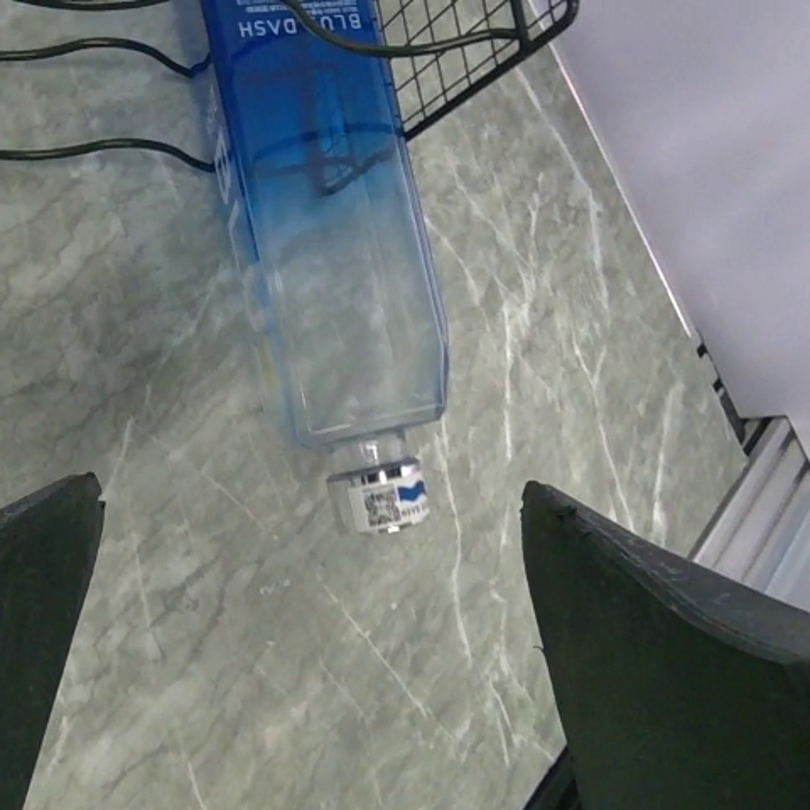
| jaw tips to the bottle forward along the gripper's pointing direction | 15.0 centimeters |
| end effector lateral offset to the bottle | left 0.7 centimeters |
